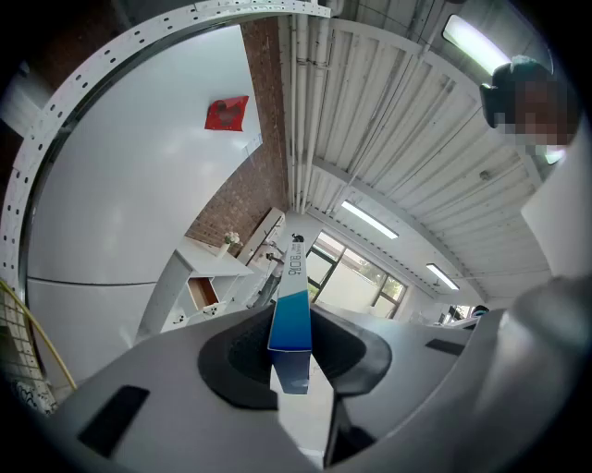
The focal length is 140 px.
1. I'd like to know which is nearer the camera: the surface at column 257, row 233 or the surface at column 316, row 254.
surface at column 257, row 233
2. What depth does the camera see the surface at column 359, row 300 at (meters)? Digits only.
3.74
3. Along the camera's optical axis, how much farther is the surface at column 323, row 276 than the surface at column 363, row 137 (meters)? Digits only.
2.46
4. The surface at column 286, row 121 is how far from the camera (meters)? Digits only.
1.51
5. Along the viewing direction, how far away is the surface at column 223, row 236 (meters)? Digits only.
1.84
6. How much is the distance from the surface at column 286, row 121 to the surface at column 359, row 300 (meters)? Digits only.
4.57
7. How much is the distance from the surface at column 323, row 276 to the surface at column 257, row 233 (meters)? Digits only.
2.39
